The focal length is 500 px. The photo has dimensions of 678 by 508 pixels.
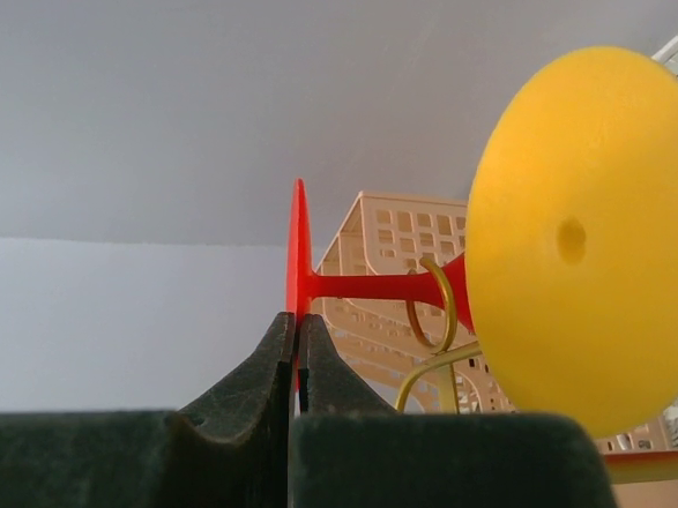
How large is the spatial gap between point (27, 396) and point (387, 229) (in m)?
0.60

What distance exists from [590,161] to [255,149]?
54.2cm

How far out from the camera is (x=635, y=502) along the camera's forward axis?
0.42 metres

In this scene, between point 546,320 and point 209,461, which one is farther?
point 546,320

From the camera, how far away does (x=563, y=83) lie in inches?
4.04

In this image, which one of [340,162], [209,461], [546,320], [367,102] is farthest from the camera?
[340,162]

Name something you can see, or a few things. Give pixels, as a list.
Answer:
- red disc (297,241)

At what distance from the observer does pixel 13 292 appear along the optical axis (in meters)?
0.75

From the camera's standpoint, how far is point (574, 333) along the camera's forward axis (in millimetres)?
103

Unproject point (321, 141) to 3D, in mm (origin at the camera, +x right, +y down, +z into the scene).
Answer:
(-21, -135, 603)

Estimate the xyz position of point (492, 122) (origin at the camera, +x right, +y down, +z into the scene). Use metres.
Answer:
(0.179, -0.153, 0.595)

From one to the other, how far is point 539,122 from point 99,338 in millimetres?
785

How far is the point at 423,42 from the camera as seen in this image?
1.538 ft

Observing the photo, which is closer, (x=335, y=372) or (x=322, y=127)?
(x=335, y=372)

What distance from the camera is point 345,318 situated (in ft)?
1.94

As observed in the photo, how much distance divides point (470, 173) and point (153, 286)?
524 millimetres

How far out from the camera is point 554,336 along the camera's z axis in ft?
0.35

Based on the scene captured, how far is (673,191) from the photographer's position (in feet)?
0.27
